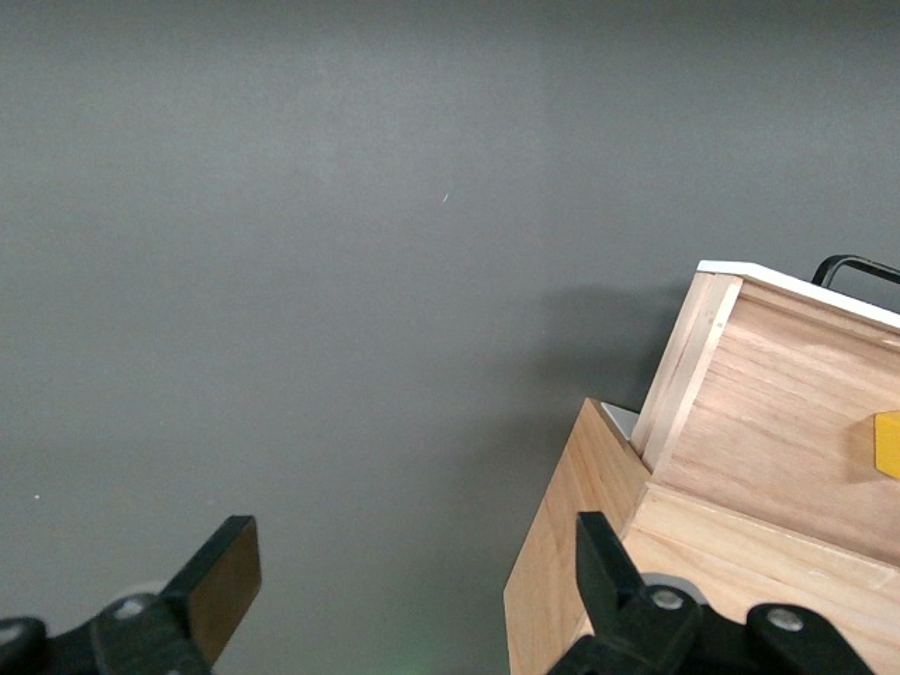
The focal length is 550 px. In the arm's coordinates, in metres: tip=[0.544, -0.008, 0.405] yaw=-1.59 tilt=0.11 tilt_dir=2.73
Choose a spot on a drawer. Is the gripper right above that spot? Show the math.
Drawer: pixel (788, 421)
Where the gripper would land: (461, 328)
Offset right in the picture ≈ 0.278 m
Offset up in the picture ≈ -0.062 m
Picture right, in the arm's axes = (cos(yaw), sin(yaw)) = (cos(-1.59), sin(-1.59)) = (-0.019, -1.000)
Picture up, in the arm's axes = (-sin(yaw), cos(yaw)) = (1.000, -0.019)
Move = offset right × picture right + offset up × picture up = 0.278 × (-0.019, -1.000) + (-0.062) × (1.000, -0.019) = (-0.067, -0.277) m
New position = tip + move = (0.544, -0.008) + (-0.067, -0.277) = (0.477, -0.285) m
Length of the move = √((-0.067)² + (-0.277)²) = 0.285 m
Lined up (within 0.02 m)? 0.285 ≥ 0.02, so no
